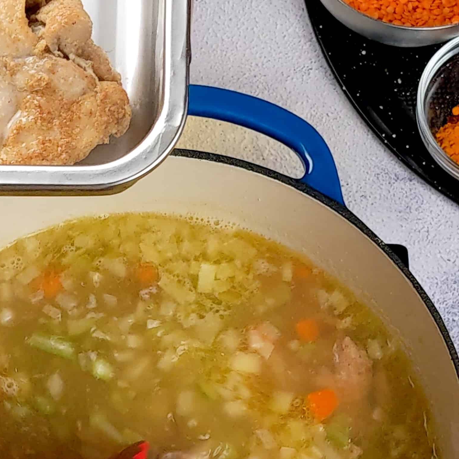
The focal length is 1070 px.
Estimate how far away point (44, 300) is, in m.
0.524
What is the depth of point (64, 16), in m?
0.483
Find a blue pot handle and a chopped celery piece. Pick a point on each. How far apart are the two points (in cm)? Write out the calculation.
Blue pot handle: pixel (274, 129), depth ≈ 49.2 cm
Chopped celery piece: pixel (52, 345), depth ≈ 51.5 cm
Gap across the image ≈ 14.4 cm
Depth gap = 51.5 - 49.2 = 2.3 cm
Distance = √(gap across the image² + depth gap²) = √(14.4² + 2.3²) = 14.6 cm
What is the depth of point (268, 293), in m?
0.530
